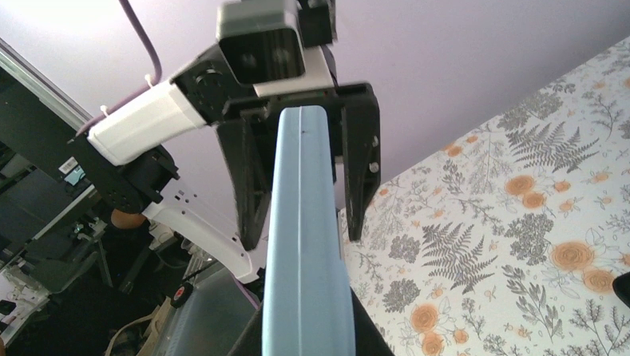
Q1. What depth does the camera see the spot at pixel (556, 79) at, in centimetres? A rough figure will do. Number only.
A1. 70

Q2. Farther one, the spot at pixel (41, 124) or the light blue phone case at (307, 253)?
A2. spot at pixel (41, 124)

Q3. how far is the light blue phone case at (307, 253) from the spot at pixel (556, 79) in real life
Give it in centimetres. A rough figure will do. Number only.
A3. 83

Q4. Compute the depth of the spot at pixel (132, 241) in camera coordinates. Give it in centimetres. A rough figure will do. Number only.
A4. 345

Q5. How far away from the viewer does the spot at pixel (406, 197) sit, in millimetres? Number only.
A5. 687

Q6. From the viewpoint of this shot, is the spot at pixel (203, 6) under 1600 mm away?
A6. Yep

